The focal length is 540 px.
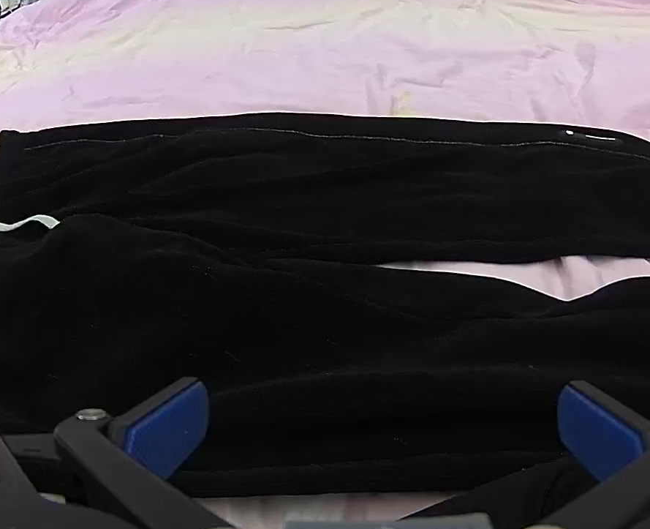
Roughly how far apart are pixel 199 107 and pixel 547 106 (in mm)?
446

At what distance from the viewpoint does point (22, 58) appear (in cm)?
97.4

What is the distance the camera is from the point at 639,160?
503 mm

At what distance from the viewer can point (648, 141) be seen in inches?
21.04

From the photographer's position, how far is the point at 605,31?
2.463 feet

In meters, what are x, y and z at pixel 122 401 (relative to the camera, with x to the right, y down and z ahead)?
(-0.147, 0.098, 0.363)

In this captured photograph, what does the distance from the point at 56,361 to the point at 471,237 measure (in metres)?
0.364

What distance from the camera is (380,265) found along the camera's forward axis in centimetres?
44.9

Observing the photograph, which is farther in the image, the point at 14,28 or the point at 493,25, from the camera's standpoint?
the point at 14,28

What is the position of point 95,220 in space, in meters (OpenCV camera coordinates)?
(-0.201, -0.037, 0.443)

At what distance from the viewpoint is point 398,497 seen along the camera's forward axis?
0.296 m

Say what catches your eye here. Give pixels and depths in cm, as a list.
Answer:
- pink bedspread (430, 18): 83.0 cm

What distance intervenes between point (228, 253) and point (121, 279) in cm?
8.9

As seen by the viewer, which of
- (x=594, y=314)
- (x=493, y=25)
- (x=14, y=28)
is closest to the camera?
(x=594, y=314)

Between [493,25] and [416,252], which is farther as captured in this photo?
[493,25]

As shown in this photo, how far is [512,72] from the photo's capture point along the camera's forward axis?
2.206 ft

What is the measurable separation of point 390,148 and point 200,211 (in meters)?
0.202

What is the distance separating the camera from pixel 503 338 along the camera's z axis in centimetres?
36.3
